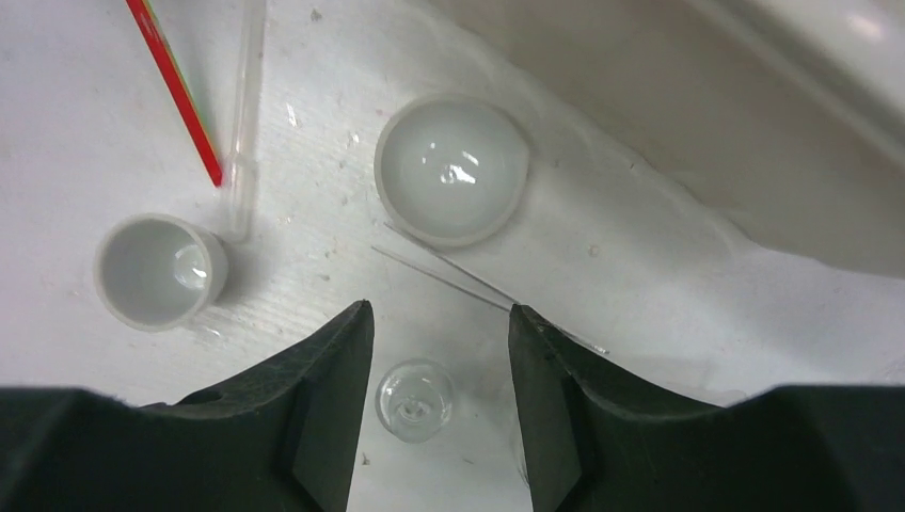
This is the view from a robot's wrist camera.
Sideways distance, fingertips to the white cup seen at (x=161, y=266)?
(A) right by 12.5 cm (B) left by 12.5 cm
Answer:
(B) left by 12.5 cm
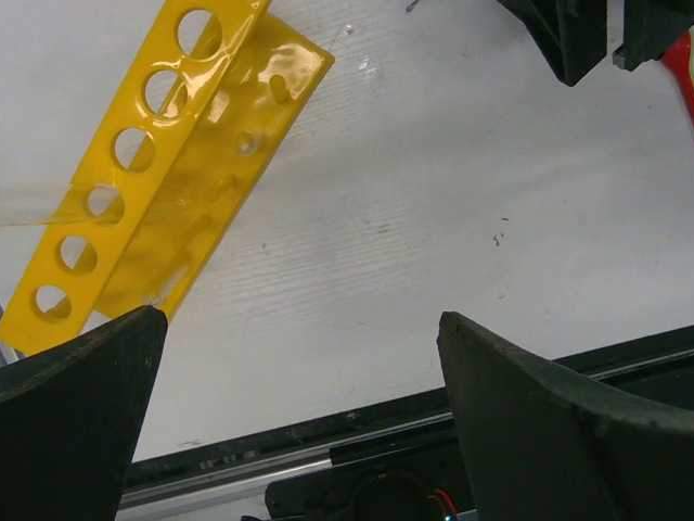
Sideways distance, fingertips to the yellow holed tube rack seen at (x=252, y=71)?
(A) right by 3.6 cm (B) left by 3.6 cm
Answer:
(B) left by 3.6 cm
